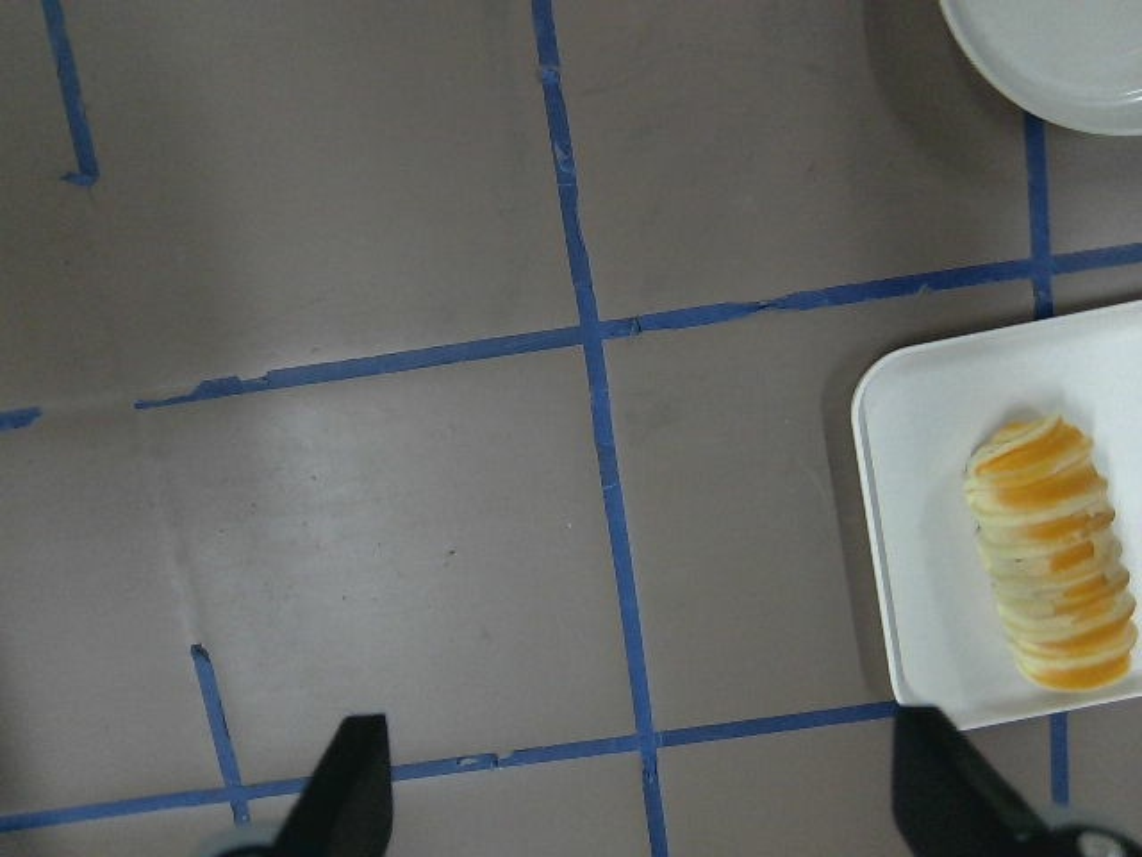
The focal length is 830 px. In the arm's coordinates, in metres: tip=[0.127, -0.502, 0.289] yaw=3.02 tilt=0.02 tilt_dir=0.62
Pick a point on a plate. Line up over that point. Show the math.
Plate: at (934, 400)
Spot straight below the gripper: (606, 467)
Error right in the image ≈ 0.175 m
Error up in the image ≈ 0.034 m
Image right, in the arm's axes = (cos(yaw), sin(yaw)) = (cos(3.02), sin(3.02)) = (-0.993, 0.121)
Image up, in the arm's axes = (-sin(yaw), cos(yaw)) = (-0.121, -0.993)
Move = error right × image right + error up × image up = 0.175 × (-0.993, 0.121) + 0.034 × (-0.121, -0.993) = (-0.178, -0.013) m
New position = tip + move = (0.127, -0.502) + (-0.178, -0.013) = (-0.051, -0.515) m
Distance to move = √((-0.178)² + (-0.013)²) = 0.178 m
Already lined up (within 0.02 m)? 0.178 ≥ 0.02, so no
